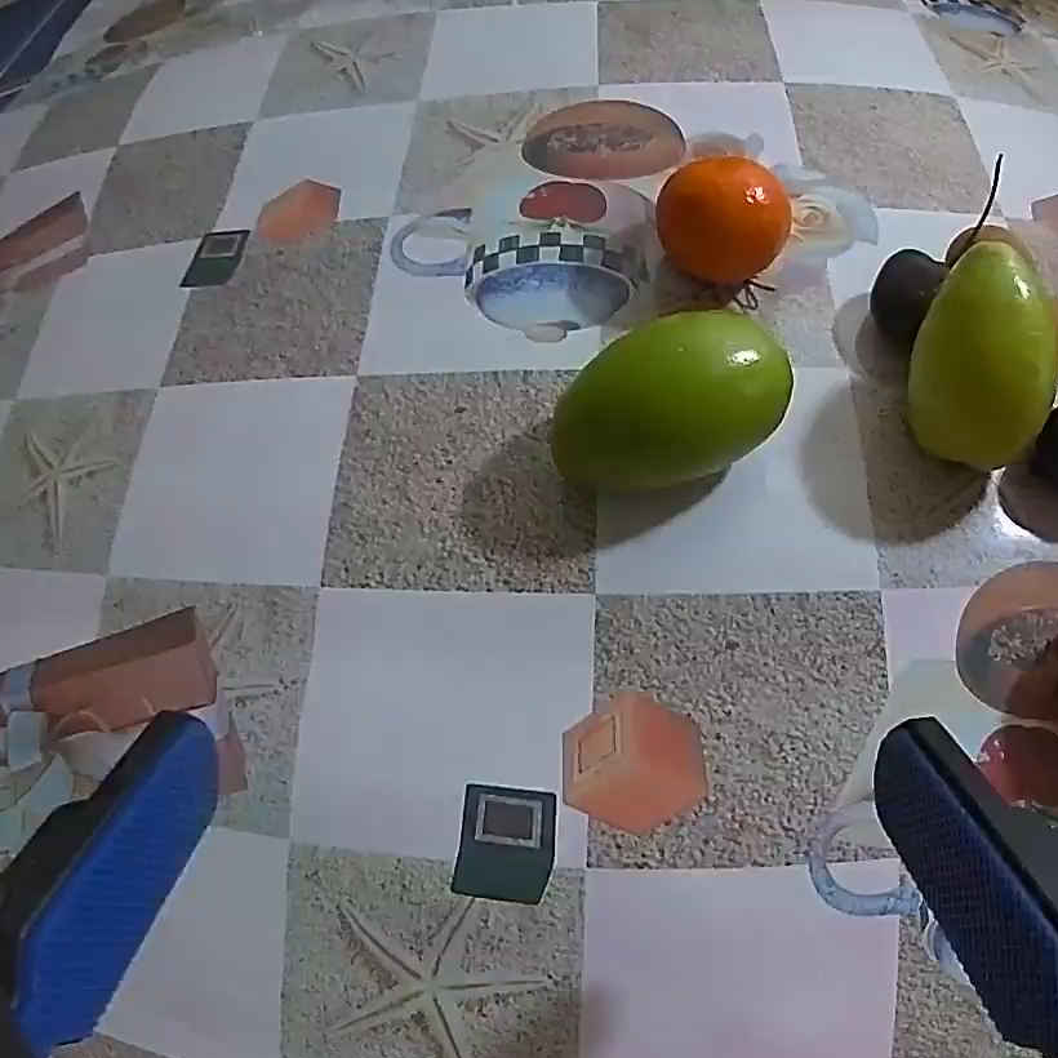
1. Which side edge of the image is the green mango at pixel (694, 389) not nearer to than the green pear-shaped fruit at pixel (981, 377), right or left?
right
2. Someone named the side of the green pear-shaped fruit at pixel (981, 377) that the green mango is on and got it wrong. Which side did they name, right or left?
right
